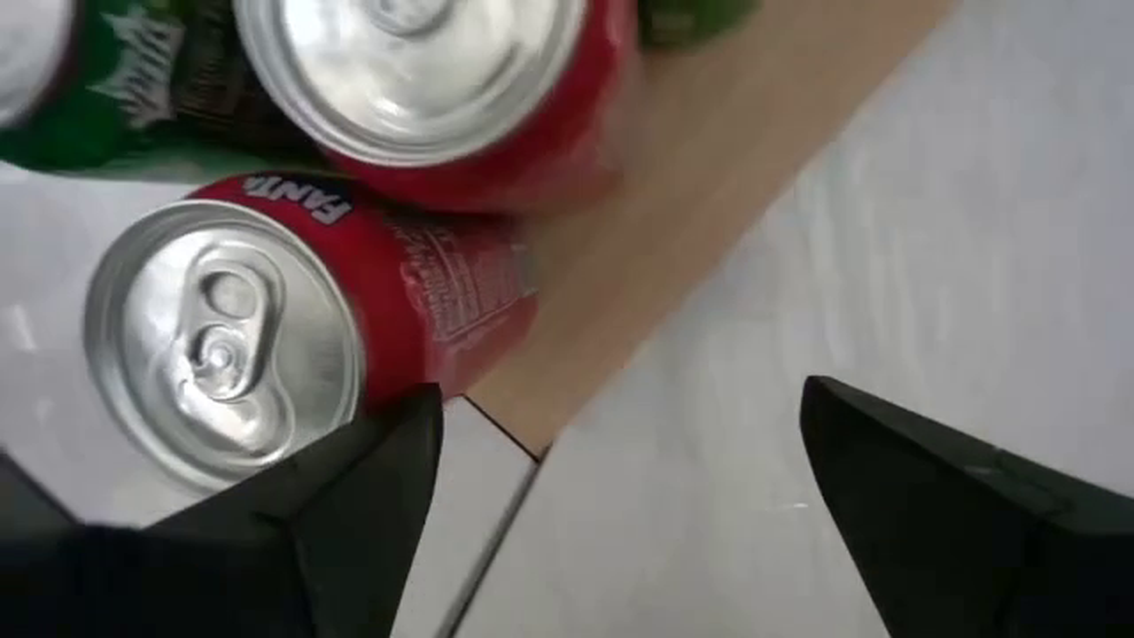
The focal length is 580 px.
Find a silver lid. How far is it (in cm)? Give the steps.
Position in the image: (408, 78)
Edge pixels: (263, 83), (555, 83)
Span in the image = 555 − 263 = 292 px
Real span ≈ 4.6 cm
Distance from the camera = focal length × real span ÷ span in the image = 580 × 4.6 ÷ 292 = 9.1 cm
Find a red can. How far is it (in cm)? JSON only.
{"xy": [463, 98], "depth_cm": 9.0}
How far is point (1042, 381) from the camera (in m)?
0.235
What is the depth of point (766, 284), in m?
0.246
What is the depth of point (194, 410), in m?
0.106
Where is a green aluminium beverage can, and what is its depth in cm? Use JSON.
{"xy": [135, 103], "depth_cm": 10.5}
